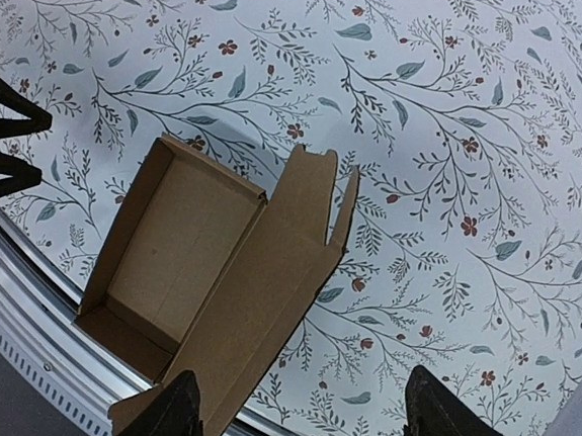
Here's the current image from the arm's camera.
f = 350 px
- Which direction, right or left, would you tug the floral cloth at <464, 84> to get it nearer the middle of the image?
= left
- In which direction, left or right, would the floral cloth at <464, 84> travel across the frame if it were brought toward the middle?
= left
